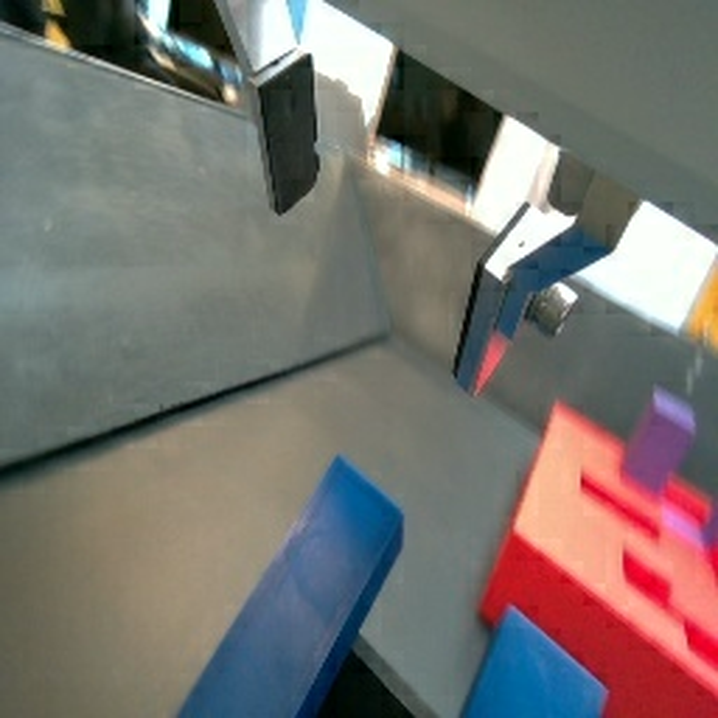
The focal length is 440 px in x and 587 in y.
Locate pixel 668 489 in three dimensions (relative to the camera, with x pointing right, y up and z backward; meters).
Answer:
(0.288, -0.089, -0.392)

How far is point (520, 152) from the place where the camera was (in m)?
0.611

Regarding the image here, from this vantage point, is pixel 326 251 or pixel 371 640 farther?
pixel 326 251

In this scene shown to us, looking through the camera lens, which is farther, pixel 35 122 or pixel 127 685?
pixel 35 122

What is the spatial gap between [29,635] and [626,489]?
0.397 metres

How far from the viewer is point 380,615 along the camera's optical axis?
0.810ft

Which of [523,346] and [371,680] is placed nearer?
[371,680]

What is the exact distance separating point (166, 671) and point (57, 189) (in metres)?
0.232

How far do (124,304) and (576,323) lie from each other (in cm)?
46.5

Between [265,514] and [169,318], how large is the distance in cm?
13.3

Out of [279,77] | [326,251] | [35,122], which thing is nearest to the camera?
[279,77]

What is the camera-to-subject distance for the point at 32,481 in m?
0.229

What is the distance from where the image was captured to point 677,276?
53.7 centimetres

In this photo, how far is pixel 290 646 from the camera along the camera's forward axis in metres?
0.137

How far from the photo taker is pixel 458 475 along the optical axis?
0.392m

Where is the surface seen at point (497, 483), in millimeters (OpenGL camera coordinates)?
(137, -88, -406)

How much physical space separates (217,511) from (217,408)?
0.089 metres

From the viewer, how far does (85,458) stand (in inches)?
9.95

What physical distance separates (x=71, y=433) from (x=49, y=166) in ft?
0.431

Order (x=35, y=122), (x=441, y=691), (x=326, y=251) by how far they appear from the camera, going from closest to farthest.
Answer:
(x=441, y=691) → (x=35, y=122) → (x=326, y=251)

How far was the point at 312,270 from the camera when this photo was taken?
48.3 centimetres

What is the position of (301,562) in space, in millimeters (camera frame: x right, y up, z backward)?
(-17, -52, -149)

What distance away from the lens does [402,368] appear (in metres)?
0.531
